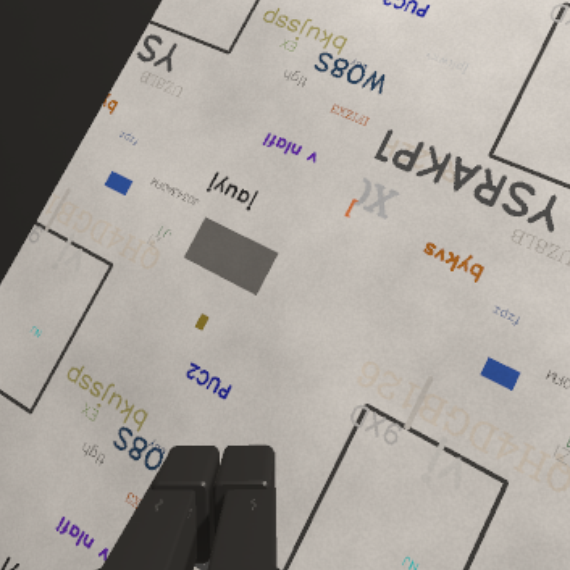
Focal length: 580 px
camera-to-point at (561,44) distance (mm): 162
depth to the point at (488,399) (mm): 153
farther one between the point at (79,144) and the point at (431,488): point at (79,144)
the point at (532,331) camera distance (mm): 152
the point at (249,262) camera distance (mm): 174
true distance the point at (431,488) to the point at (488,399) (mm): 27
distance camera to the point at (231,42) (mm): 187
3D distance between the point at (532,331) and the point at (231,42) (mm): 128
